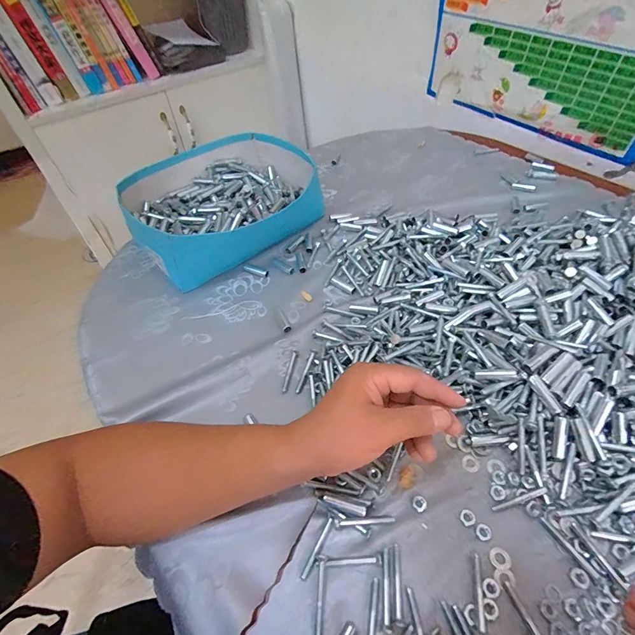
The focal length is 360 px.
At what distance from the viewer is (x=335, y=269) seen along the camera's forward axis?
21.02 inches

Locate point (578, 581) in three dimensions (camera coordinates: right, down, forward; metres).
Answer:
(0.210, 0.212, 0.286)

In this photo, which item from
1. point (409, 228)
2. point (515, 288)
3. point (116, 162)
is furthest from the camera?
point (116, 162)

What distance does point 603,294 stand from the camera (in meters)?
0.439

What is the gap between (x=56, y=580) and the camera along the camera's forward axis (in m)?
0.918

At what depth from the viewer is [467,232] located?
0.529 m

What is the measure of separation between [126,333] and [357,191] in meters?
0.469

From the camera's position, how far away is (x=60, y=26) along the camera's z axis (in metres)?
0.828

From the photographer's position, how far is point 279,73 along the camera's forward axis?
1.218 metres

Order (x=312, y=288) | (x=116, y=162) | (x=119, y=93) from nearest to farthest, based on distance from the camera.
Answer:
(x=312, y=288), (x=119, y=93), (x=116, y=162)

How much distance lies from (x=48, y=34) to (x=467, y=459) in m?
1.293

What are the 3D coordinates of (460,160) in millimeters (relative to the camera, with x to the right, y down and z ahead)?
(291, -318, 723)

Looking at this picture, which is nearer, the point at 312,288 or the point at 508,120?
the point at 312,288

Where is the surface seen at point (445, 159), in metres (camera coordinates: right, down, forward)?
(0.264, -0.326, 0.733)

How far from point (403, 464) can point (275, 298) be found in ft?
0.904

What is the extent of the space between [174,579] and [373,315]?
342 mm

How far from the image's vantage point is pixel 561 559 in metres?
0.297

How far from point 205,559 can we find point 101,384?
0.242m

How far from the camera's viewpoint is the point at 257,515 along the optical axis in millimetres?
327

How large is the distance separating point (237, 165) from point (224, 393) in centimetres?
45.6

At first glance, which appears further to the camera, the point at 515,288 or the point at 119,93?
the point at 119,93

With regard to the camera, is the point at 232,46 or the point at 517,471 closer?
the point at 517,471

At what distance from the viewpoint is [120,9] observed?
35.42 inches
